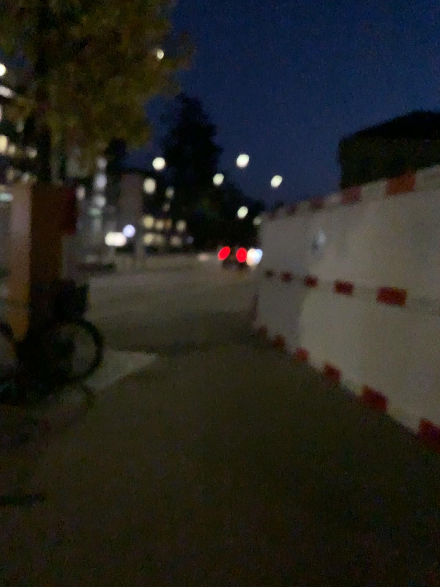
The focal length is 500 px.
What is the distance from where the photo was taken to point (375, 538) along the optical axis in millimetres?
2463

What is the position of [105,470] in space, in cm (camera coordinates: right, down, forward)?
(-70, 112, 306)

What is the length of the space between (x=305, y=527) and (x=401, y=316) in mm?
2375

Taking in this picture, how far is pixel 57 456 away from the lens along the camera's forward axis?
3232 millimetres

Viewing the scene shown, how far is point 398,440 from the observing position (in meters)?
3.82

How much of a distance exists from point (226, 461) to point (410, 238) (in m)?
2.42

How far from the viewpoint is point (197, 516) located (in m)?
2.59

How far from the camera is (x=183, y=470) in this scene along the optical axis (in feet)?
10.2

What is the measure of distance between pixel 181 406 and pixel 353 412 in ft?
4.98

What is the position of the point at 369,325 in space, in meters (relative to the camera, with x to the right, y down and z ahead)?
(1.49, 0.38, 4.96)

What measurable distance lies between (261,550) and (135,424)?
5.79ft

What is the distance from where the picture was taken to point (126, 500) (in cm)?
271

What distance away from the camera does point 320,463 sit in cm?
330

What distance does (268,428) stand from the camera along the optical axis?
391 centimetres

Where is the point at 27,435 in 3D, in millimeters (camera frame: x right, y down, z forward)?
(-1360, 1054, 3549)

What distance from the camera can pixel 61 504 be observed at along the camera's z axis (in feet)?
8.66
